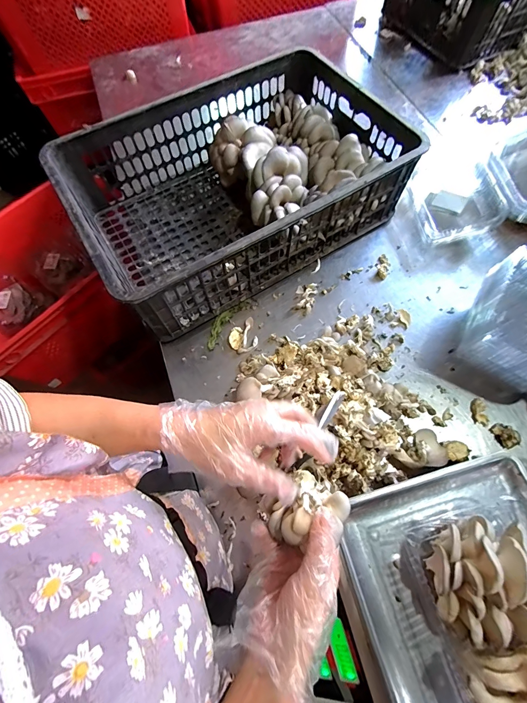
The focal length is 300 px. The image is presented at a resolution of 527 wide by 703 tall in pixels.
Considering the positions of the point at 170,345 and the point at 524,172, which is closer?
the point at 170,345

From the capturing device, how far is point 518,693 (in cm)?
25.7

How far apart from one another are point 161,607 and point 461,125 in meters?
1.097

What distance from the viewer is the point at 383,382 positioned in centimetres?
52.0

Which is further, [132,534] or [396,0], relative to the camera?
[396,0]

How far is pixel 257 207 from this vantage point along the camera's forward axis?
1.963ft

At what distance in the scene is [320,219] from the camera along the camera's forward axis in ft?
1.767

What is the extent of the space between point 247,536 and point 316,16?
1442 millimetres

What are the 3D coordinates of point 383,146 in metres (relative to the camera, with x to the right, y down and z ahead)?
(0.238, -0.408, 0.605)

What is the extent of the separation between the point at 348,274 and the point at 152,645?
0.603 meters

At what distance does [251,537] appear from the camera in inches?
17.81

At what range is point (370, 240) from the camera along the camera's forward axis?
0.650m

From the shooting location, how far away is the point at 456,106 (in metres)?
0.789

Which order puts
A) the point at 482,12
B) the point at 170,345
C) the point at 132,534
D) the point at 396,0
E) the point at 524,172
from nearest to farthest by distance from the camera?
the point at 132,534 < the point at 170,345 < the point at 524,172 < the point at 482,12 < the point at 396,0

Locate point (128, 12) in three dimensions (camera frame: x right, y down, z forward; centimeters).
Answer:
(-40.8, -102.2, 91.6)

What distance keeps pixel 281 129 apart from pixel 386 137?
227mm

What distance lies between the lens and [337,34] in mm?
931

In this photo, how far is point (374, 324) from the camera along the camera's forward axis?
22.29 inches

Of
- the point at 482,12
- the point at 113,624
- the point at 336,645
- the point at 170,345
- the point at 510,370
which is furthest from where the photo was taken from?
the point at 482,12

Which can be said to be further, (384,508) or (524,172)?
(524,172)

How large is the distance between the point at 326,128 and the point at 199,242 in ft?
1.156

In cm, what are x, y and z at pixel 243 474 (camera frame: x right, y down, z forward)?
(-1.8, 11.2, 27.6)

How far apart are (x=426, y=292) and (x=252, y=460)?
510 millimetres
